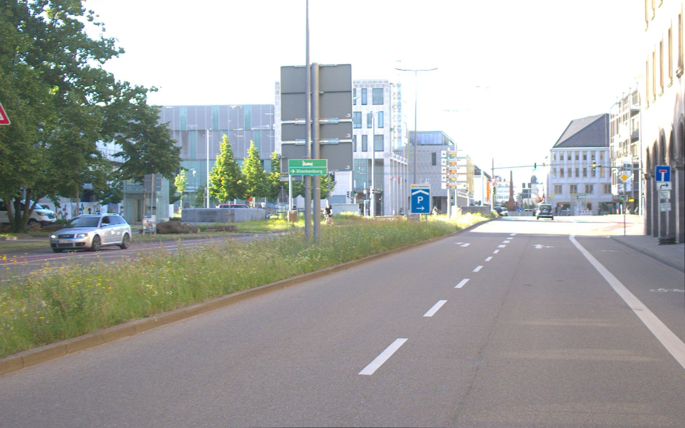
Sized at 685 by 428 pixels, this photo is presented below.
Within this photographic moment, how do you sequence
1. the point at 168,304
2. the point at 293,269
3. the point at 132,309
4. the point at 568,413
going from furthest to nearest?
the point at 293,269 → the point at 168,304 → the point at 132,309 → the point at 568,413

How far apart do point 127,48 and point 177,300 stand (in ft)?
183

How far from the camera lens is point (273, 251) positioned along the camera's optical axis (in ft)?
88.9

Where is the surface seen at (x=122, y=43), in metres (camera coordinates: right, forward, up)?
(-12.51, 70.29, 9.49)

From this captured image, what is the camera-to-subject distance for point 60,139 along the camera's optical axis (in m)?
59.7

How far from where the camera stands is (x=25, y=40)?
6108 cm

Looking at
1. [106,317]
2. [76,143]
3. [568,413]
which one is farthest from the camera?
[76,143]

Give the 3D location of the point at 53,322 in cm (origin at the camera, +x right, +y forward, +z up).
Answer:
(-283, 1207, -111)

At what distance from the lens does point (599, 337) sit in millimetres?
14363

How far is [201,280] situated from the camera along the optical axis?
17.5 m

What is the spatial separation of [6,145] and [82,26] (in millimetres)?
21061

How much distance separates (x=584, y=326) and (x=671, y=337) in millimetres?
1376

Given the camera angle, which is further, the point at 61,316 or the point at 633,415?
the point at 61,316

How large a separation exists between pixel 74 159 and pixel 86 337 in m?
47.9

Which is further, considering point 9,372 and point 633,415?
point 9,372

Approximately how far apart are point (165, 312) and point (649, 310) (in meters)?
7.47

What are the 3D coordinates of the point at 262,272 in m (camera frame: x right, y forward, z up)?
(-1.32, 20.86, -1.06)

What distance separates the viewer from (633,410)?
30.6ft

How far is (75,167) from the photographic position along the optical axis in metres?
58.5

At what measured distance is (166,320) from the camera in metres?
14.2

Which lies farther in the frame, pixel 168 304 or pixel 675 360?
pixel 168 304

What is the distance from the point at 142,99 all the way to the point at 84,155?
1043cm

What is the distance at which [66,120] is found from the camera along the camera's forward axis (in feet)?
203
